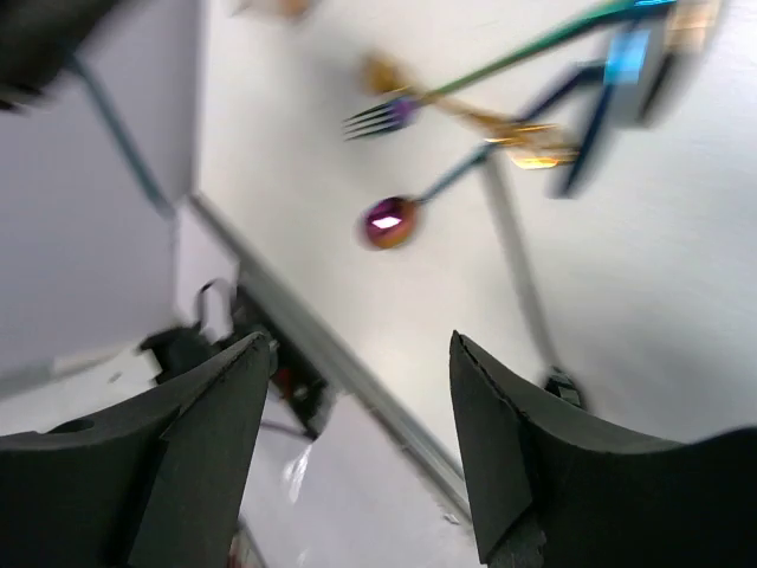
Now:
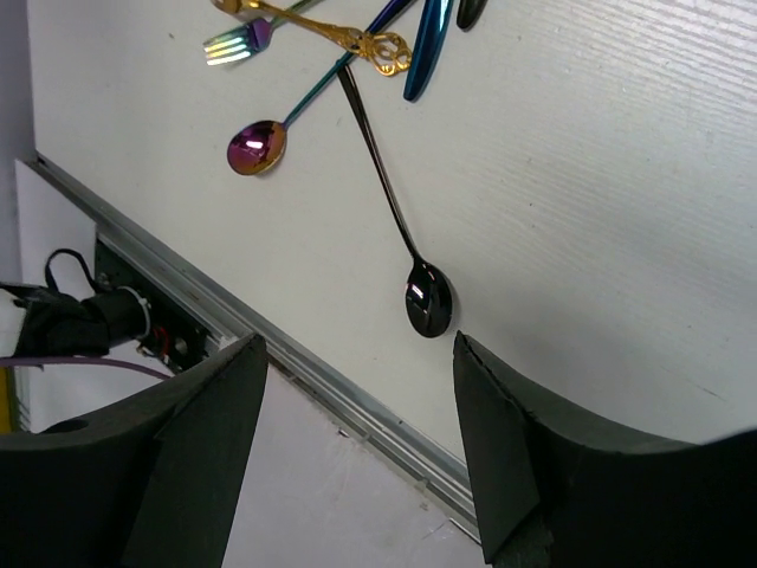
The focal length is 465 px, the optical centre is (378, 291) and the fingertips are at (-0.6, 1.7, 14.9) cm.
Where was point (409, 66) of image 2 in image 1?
[563, 162]
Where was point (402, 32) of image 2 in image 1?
[557, 125]
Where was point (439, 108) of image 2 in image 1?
[597, 209]
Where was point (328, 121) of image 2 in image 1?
[462, 205]
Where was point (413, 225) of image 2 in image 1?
[548, 325]
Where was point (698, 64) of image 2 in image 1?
out of view
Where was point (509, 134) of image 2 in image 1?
[678, 247]
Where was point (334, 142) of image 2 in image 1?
[468, 227]
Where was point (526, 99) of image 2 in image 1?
[706, 212]
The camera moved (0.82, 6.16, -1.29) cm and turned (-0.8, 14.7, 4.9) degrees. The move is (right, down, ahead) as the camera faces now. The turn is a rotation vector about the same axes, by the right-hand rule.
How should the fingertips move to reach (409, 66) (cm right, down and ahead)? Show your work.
Match in image 1: (563, 162)
Lens distortion: small
Corrected for the turn = (563, 162) rotated by (0.8, -14.7, -4.9) degrees = (425, 154)
Parallax in y = 154 − 66 = 88 px
Pixels from centre = 154 − 291 = -137 px
Depth = (focal length × move down − pixels from centre × move ahead) / parallax = (465 × 6.16 − (-137) × (-1.29)) / 88 = (2864.4 − 176.73) / 88 = 2687.67 / 88 = 30.5 cm
Right of the camera = (x − centre x) × depth / focal length = (409 − 378) × 30.5 / 465 = 2.0 cm
Down from the camera = (y − centre y) × depth / focal length = (66 − 291) × 30.5 / 465 = -14.8 cm
Offset = (right, down, depth) − fingertips = (2.0, -14.8, 30.5) − (-0.6, 1.7, 14.9) = (2.6, -16.5, 15.6) cm
Would closing now pinch that exact spot? no
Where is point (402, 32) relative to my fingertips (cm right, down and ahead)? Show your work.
Match in image 1: (557, 125)
Lens distortion: small
Corrected for the turn = (557, 125) rotated by (0.8, -14.7, -4.9) degrees = (416, 118)
Parallax in y = 118 − 32 = 86 px
Pixels from centre = 118 − 291 = -173 px
Depth = (focal length × move down − pixels from centre × move ahead) / parallax = (465 × 6.16 − (-173) × (-1.29)) / 86 = (2864.4 − 223.17) / 86 = 2641.23 / 86 = 30.7 cm
Right of the camera ≈ 1.6 cm
Down from the camera ≈ -17.3 cm
Offset = (right, down, depth) − fingertips = (1.6, -17.3, 30.7) − (-0.6, 1.7, 14.9) = (2.2, -19.0, 15.8) cm
Would closing now pinch that exact spot? no
